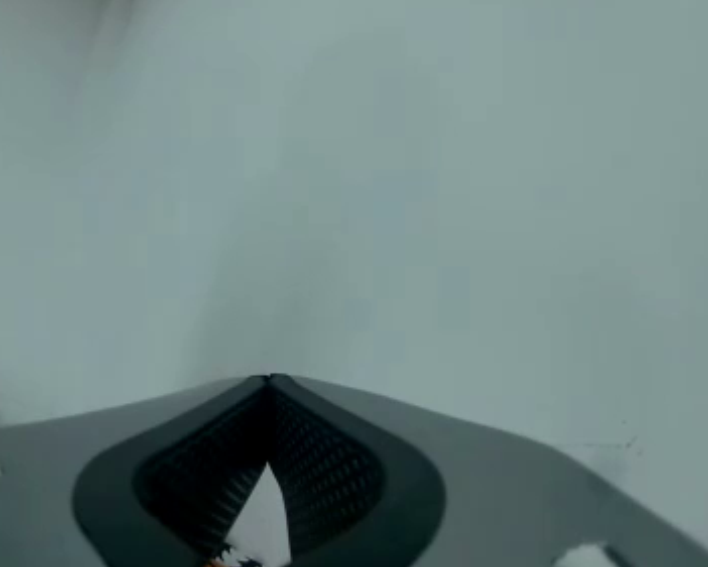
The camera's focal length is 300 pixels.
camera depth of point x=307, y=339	39.6cm
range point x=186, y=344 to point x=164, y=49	78.3cm
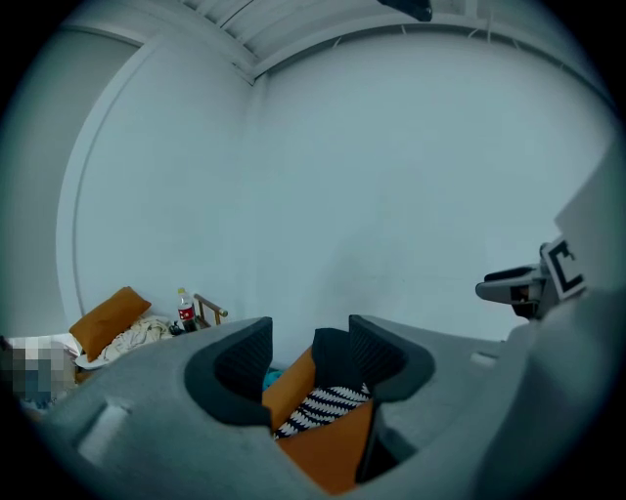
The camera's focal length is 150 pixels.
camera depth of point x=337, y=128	66.6cm
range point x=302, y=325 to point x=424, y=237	74.6cm
